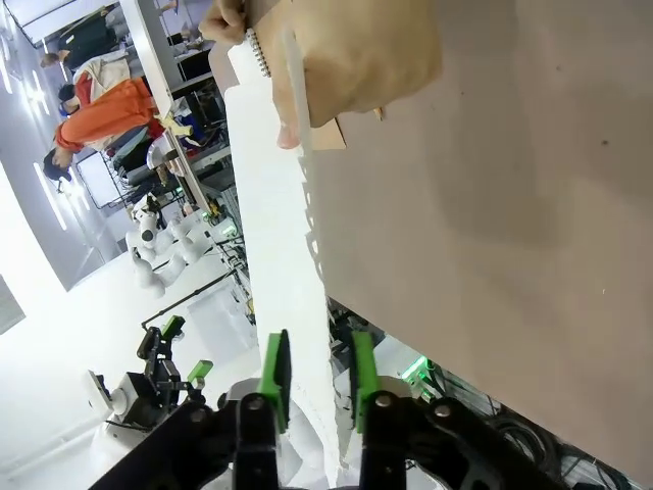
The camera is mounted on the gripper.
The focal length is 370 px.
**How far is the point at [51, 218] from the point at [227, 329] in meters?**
2.76

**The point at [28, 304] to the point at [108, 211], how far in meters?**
1.84

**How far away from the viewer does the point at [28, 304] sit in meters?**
3.08

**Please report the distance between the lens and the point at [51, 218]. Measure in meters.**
3.57

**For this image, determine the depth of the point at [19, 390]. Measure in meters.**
3.06

